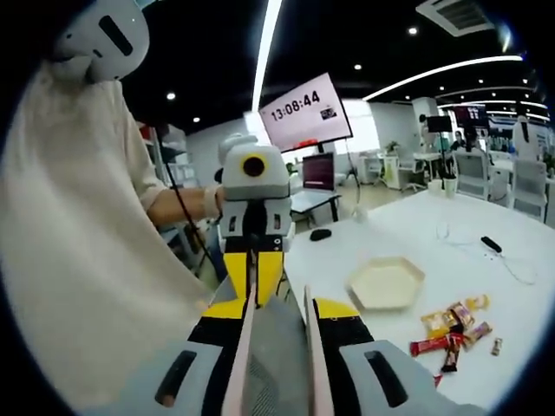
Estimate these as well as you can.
Input: Between the spot at pixel (x=247, y=94) and the spot at pixel (x=203, y=140), which is at greater depth?
Output: The spot at pixel (x=203, y=140).
Input: Is the spot at pixel (x=275, y=212) nearer to the point the photo was taken from than the spot at pixel (x=403, y=289)?
Output: Yep.
Input: How far is the spot at pixel (x=323, y=94) from me, looking through this camera? No need to be exact.
Output: 0.74 m.
Input: how about the spot at pixel (x=358, y=254), is it farther than 0.3 m from the camera
Output: Yep.
